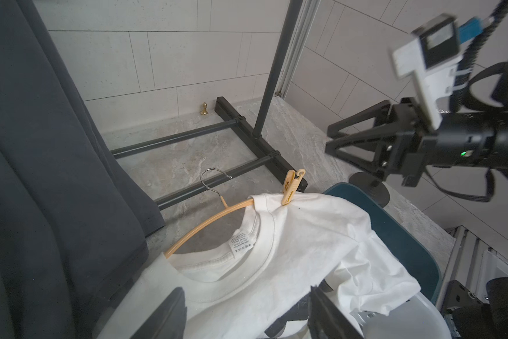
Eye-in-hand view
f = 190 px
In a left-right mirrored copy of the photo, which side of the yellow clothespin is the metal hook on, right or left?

Right.

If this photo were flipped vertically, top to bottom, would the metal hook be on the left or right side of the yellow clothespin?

Left.

